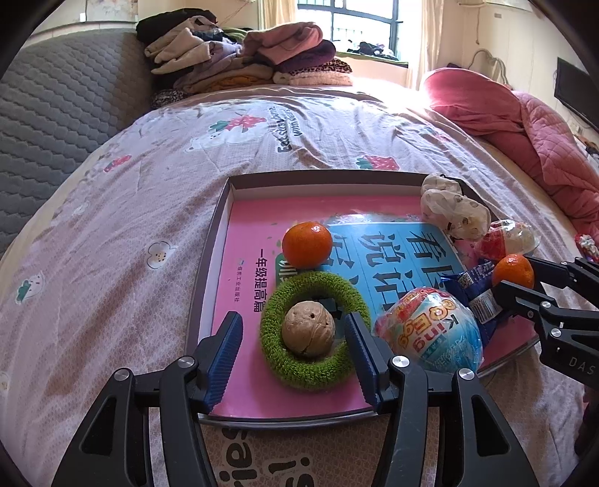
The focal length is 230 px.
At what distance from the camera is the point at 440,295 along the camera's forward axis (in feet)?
0.352

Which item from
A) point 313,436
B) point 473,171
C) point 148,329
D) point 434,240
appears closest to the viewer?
point 313,436

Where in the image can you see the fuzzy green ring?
(277, 352)

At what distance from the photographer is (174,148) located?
34.3 centimetres

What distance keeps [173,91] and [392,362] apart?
125.8 cm

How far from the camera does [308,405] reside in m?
0.116

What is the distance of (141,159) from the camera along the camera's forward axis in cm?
33.0

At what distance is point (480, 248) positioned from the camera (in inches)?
6.79

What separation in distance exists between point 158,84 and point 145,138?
76.6 cm

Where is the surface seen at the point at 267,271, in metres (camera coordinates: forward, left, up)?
(0.185, 0.023, -0.012)

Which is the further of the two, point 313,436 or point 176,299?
point 176,299

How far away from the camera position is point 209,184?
254 millimetres

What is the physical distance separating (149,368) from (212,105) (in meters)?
0.661

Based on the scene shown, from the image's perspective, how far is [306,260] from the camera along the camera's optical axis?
16.9 cm

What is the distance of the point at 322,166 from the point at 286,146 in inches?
3.10

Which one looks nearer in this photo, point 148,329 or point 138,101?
point 148,329

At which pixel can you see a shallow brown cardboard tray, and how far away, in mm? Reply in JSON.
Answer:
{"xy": [210, 240], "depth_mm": 175}

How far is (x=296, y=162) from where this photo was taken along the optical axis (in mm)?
304

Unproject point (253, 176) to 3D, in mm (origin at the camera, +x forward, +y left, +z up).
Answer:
(235, 45, 86)

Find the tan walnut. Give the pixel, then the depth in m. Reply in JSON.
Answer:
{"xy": [308, 333], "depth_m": 0.123}
